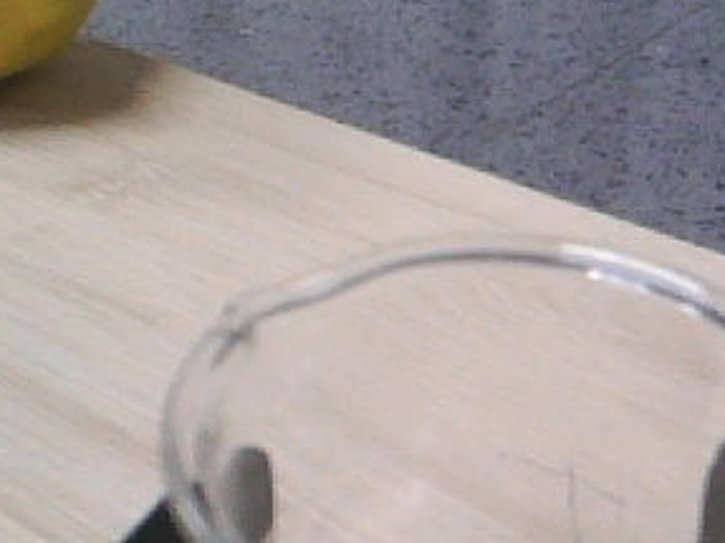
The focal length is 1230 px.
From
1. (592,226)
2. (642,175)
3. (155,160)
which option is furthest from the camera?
(642,175)

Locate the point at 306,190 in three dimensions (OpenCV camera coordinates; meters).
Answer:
(-0.011, -0.016, 0.242)

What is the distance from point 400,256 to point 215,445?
21 millimetres

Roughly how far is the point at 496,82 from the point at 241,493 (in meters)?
0.241

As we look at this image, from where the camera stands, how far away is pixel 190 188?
244 millimetres

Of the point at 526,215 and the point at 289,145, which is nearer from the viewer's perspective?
the point at 526,215

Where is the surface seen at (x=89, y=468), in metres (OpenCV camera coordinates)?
(-0.037, 0.026, 0.176)

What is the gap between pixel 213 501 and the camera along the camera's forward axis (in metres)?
0.092

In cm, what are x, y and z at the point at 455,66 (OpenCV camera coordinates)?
(2.6, -5.7, 34.0)

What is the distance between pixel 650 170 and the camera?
287 mm

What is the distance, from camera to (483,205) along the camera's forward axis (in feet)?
0.776

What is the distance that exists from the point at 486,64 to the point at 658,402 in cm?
24.6

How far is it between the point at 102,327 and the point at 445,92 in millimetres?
147

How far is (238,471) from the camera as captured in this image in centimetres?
10.7

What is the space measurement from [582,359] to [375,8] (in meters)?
0.286

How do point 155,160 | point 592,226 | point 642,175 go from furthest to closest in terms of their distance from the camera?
1. point 642,175
2. point 155,160
3. point 592,226

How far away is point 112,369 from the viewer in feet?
0.639

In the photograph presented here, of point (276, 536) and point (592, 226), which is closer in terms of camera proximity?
point (276, 536)

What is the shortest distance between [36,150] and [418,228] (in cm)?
8.2

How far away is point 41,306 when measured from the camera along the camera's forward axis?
210 millimetres

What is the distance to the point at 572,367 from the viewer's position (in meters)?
0.108

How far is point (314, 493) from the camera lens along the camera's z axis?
4.53 inches
